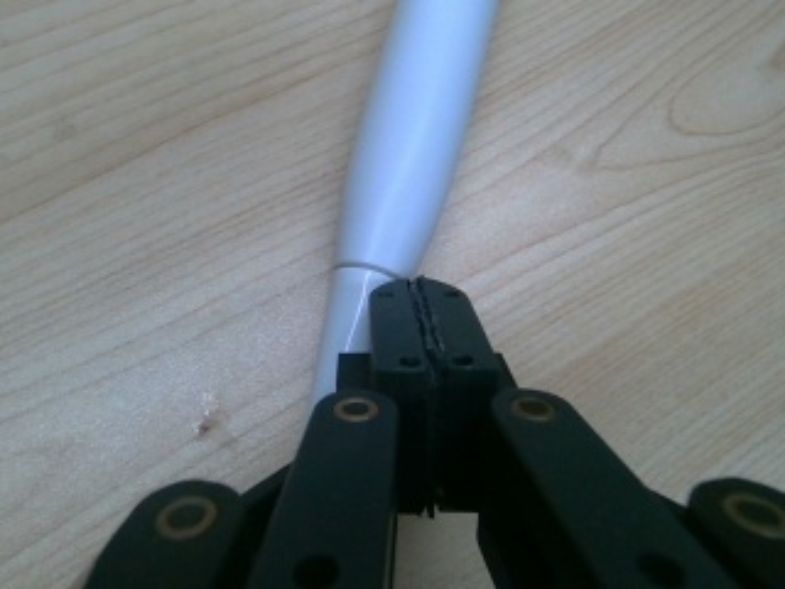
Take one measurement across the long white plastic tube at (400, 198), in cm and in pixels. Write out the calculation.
Actual size: about 2.3 cm
Edge pixels: (346, 183), (440, 210)
Size in pixels = sqrt((440 - 346)^2 + (210 - 183)^2) = 98 px
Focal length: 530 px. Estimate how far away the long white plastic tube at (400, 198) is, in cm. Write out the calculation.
Distance = focal length * actual size / size in pixels = 530 * 2.3 / 98 = 12.4 cm
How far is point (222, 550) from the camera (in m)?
0.052
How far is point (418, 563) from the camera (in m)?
0.110
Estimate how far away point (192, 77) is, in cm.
13.7
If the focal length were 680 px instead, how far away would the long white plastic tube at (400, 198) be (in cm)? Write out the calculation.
Distance = focal length * actual size / size in pixels = 680 * 2.3 / 98 = 16.0 cm
